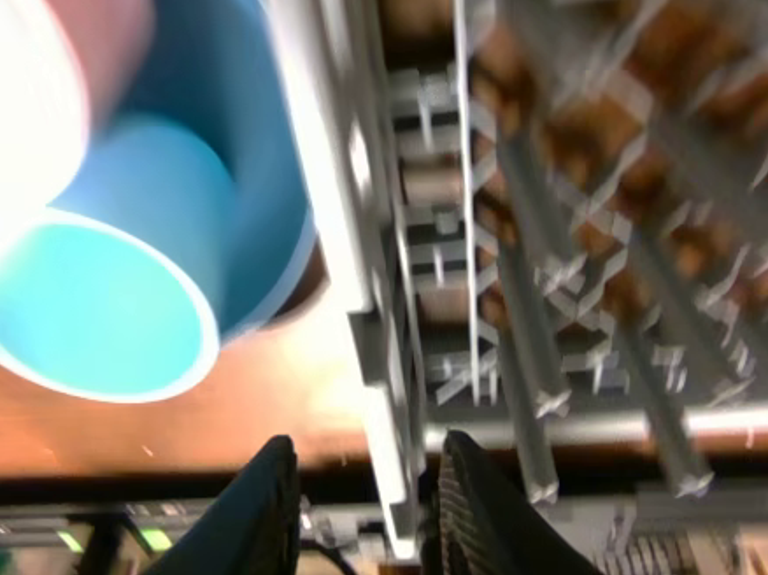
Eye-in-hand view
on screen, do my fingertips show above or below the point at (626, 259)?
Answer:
below
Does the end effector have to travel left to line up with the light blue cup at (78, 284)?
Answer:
yes
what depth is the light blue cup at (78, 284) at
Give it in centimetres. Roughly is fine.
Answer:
20 cm
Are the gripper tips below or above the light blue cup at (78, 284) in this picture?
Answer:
below
